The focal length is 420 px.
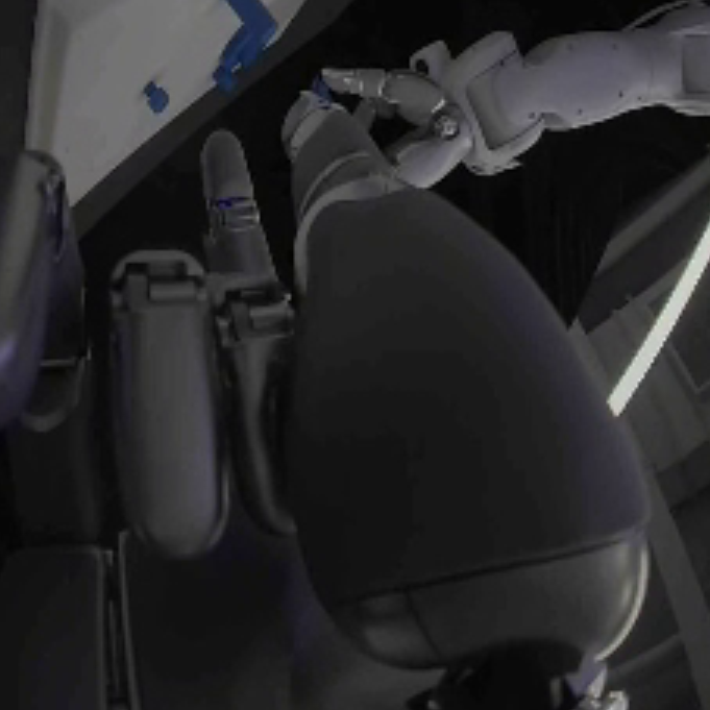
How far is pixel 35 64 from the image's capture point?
0.12 metres

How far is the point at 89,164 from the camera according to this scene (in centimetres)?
23.3

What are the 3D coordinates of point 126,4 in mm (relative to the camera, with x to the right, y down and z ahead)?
(-91, -106, 124)

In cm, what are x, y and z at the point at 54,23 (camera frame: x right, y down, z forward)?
(-10.9, -9.0, 10.6)

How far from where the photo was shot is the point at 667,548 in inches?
74.69

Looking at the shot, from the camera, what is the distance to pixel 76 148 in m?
0.19

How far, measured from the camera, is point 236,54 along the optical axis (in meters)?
0.33

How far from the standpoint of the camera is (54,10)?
0.10 m

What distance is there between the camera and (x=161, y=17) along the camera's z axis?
15.9cm

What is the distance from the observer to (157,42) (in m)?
0.18

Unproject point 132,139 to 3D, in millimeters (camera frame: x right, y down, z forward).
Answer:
(-180, -132, 289)

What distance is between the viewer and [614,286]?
10.135ft
